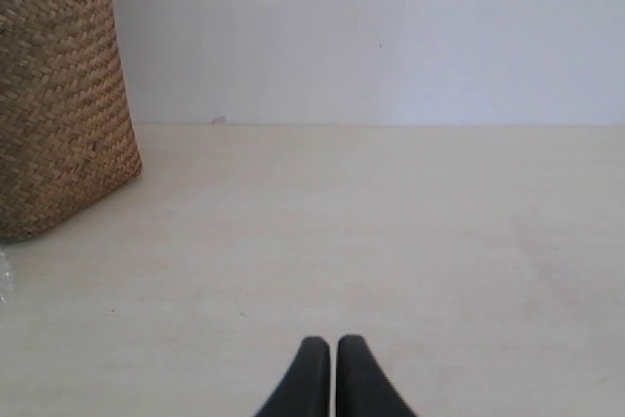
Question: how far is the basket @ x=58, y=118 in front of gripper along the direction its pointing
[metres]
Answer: 0.352 m

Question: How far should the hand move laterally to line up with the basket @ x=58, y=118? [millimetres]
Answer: left by 230 mm

